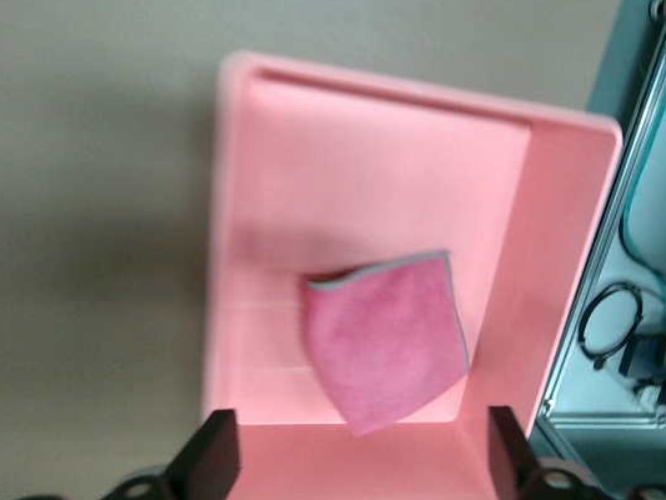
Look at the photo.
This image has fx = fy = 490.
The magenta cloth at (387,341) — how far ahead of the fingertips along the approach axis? ~23.1 cm
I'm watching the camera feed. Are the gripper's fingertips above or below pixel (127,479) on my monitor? Above
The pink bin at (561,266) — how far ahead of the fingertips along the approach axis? ~19.5 cm
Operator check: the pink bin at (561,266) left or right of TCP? Right
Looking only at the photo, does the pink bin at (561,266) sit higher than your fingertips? Yep
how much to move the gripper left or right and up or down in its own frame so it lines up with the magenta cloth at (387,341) Right: 0.6 cm, then down: 4.8 cm
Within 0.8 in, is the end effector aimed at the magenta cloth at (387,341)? Nope
